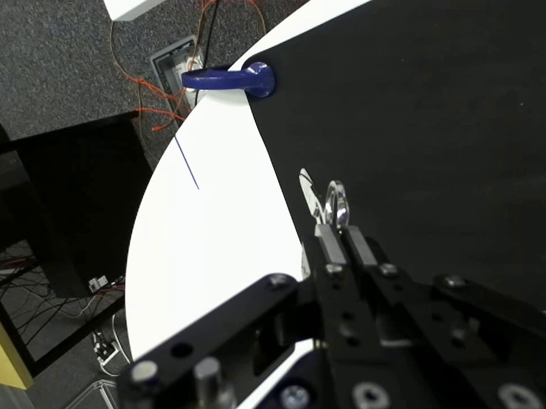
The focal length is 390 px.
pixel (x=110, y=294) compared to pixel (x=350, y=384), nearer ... pixel (x=350, y=384)
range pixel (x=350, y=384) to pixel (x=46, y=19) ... 176.4cm
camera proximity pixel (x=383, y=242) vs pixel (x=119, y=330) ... pixel (x=383, y=242)
